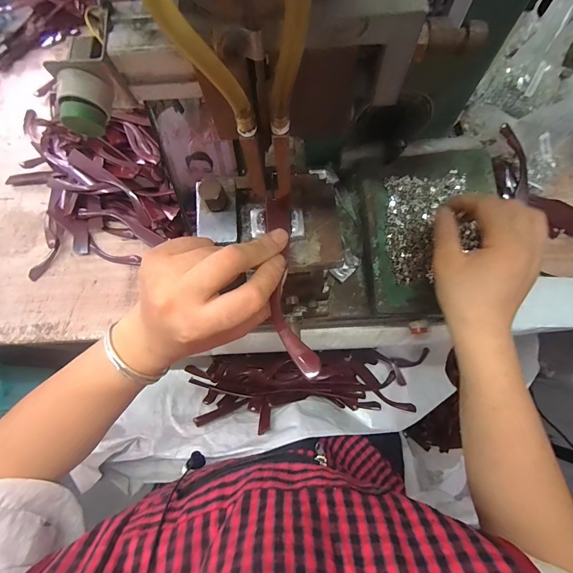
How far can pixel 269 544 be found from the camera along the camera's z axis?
0.643 feet

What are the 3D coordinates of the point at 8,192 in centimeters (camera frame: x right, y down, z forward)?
(-44.1, -14.9, 53.0)

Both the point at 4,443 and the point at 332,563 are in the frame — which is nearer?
the point at 332,563

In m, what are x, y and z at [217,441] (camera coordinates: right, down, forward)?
(-0.088, 0.198, 0.427)

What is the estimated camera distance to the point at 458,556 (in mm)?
188

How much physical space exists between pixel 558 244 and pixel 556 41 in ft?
1.100

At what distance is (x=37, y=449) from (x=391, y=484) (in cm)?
44.1

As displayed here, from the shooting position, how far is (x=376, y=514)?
0.718 ft

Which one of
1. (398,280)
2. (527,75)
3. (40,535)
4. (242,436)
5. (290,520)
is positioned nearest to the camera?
(290,520)

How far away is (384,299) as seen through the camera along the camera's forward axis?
0.369 meters

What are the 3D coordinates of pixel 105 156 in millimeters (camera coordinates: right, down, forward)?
(-274, -197, 506)

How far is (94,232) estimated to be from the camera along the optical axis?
0.493m

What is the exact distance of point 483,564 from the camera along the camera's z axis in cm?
18.1

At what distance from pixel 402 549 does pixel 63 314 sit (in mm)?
482

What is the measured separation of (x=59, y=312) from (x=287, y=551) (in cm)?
43.9

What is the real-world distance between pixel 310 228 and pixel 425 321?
225 millimetres

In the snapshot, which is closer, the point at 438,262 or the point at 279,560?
the point at 279,560

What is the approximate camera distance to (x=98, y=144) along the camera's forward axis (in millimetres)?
502

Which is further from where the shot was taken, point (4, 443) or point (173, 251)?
point (4, 443)

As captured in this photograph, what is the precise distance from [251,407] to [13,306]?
37.3cm

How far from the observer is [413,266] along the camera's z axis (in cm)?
38.8

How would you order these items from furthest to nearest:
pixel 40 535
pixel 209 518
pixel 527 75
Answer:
pixel 527 75
pixel 40 535
pixel 209 518

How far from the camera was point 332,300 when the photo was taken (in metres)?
0.400
